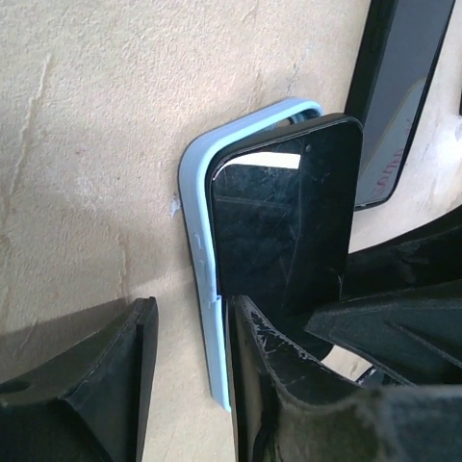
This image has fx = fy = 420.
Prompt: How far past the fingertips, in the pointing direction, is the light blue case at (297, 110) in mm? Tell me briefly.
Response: 69 mm.

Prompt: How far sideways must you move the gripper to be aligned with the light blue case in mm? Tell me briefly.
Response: Best guess: 41 mm right.

